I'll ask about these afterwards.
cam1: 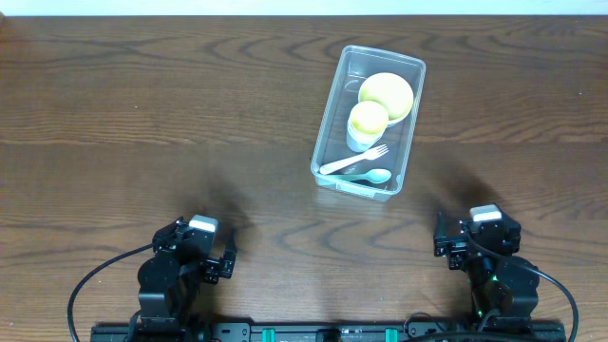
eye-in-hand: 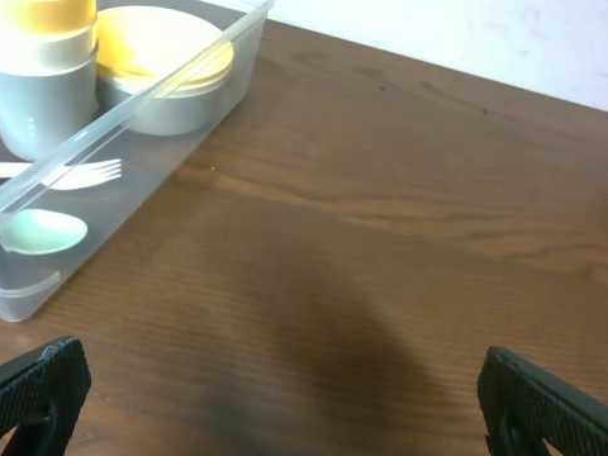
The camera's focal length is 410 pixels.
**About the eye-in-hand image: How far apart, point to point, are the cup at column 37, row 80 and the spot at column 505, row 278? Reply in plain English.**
They're about 34.5 centimetres apart.

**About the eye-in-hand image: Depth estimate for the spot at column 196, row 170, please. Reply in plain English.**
32.5 centimetres, roughly.

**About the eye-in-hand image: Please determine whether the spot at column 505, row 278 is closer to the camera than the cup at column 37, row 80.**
no

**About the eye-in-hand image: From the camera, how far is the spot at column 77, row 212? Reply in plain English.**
It's roughly 20.7 centimetres from the lens.

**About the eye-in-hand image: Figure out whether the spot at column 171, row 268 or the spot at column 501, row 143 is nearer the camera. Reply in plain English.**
The spot at column 171, row 268 sits closer.

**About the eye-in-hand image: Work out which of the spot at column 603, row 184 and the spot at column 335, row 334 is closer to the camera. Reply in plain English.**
The spot at column 335, row 334, by the look of it.

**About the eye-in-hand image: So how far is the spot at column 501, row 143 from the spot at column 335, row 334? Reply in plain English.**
My estimate is 33.5 centimetres.

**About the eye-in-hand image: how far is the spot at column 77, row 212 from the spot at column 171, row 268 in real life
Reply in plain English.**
Approximately 7.1 centimetres.

